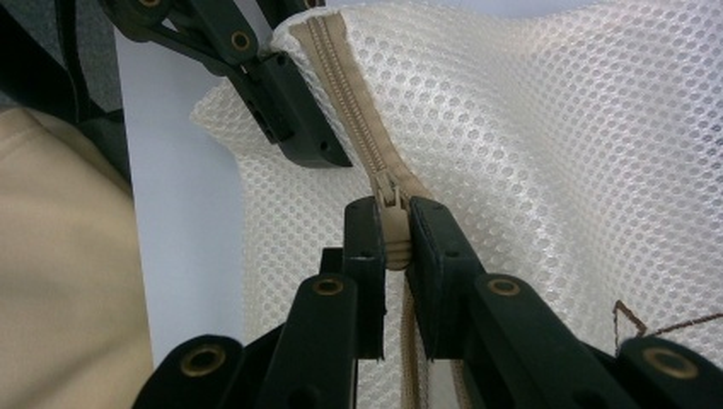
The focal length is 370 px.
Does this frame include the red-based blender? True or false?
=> False.
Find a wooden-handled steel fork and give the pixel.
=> I don't see any wooden-handled steel fork in this image.
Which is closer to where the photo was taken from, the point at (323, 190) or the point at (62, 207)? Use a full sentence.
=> In the comparison between the point at (323, 190) and the point at (62, 207), the closer to the camera is the point at (323, 190).
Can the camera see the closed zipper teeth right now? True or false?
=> True.
